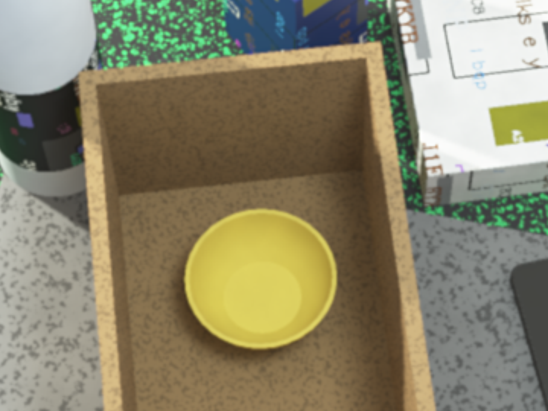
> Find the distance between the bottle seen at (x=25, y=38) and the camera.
About 1.30 m from the camera.
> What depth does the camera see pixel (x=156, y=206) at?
Depth: 1.50 m.
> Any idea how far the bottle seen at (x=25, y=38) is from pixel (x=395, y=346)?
Around 0.32 m, point to point.
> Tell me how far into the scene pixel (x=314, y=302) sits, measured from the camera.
Around 1.45 m.
